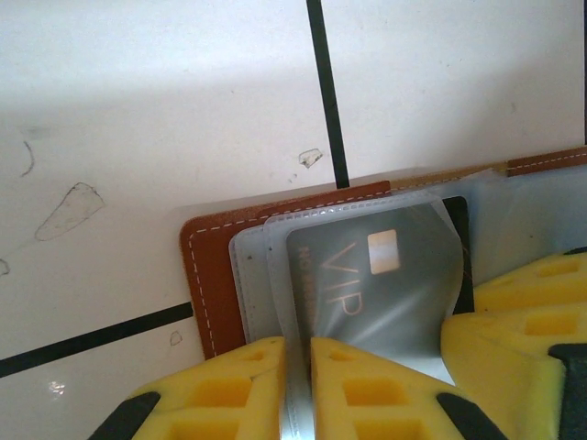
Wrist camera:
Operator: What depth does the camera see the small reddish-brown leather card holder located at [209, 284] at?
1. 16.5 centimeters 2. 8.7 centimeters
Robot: 2
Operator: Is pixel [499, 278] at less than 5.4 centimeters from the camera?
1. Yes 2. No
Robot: 2
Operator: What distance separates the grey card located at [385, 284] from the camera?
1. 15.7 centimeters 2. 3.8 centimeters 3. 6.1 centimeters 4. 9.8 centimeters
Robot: 4
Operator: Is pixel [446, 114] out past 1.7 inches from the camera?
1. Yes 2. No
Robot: 1
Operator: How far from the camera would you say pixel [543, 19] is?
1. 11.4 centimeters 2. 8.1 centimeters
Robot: 1
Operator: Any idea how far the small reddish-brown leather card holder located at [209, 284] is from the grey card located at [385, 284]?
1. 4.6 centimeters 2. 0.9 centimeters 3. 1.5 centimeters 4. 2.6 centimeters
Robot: 1
